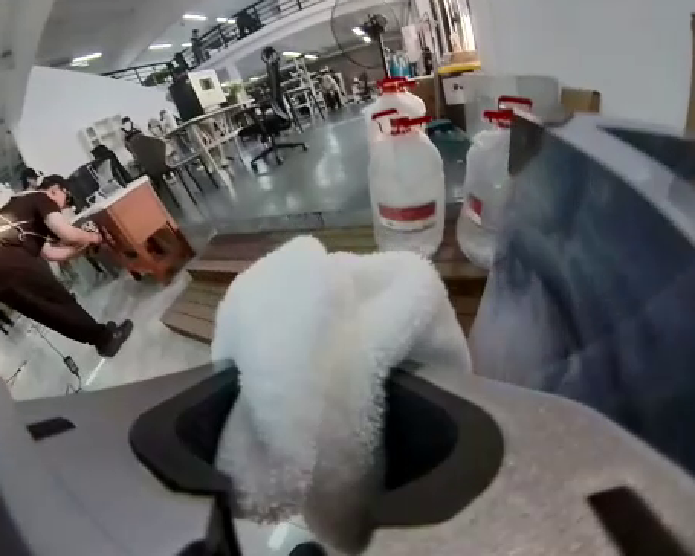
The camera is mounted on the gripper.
Would point (304,147) be farther from the viewpoint than point (352,179)?
yep
Does the camera see point (408,104) from a shorter distance than point (509,115)?
nope
When you look at this photo, can you tell me which of the two, point (370,385) or point (101,303), is positioned farther away from the camera that took it? Reply in plain English.
Of point (370,385) and point (101,303), the one with the larger depth is point (101,303).
i need the depth for point (197,342)
No need to be exact. Reply in plain English.
The distance between the lens and point (197,342) is 106 centimetres.
Distance from point (408,104) to point (101,303)? No need to be exact. Reply in plain English.
Straight-line distance, point (101,303) to point (408,104): 300 centimetres.
distance from point (370,385) to point (304,147)? No need to be exact. Reply in plain English.
The estimated distance from point (304,147) to point (370,385) is 277 centimetres.
